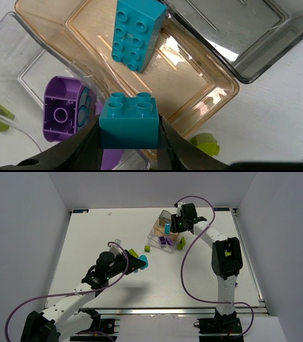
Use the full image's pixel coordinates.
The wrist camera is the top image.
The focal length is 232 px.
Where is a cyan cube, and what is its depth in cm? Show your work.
Pixel: (129, 116)
Edges: (98, 120), (159, 120)
Size in the image = 159 - 98 = 61 px
True size ≈ 3.3 cm
Depth = focal length × true size / size in the image = 232 × 3.3 / 61 = 12.6 cm
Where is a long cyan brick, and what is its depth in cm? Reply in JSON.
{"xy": [137, 30], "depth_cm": 16.8}
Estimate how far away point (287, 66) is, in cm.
20.3
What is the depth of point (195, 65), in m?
0.22
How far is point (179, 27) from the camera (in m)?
0.17
